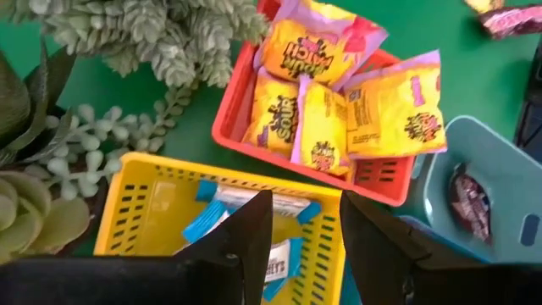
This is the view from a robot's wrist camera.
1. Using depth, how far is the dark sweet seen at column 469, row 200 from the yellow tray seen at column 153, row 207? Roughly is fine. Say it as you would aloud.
Two hundred ninety-one millimetres
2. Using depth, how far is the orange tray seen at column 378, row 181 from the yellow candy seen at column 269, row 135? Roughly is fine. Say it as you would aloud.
One hundred millimetres
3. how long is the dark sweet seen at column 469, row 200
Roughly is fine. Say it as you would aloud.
Seventy-four millimetres
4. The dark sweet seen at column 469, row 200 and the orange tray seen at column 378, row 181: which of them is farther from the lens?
The dark sweet
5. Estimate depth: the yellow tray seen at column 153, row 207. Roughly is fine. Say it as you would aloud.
Two hundred six millimetres
